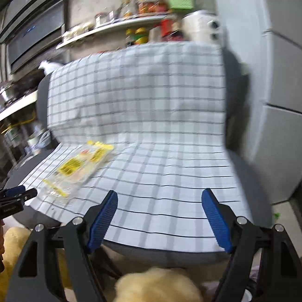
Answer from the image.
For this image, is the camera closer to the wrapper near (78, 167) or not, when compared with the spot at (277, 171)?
Yes.

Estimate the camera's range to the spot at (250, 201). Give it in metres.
It's 0.233 metres away.

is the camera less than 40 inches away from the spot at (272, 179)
Yes.

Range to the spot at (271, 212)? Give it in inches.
7.9 inches or so.

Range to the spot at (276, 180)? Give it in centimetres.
The depth is 51.0 centimetres.

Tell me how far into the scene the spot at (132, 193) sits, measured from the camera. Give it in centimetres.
28.0 centimetres from the camera.

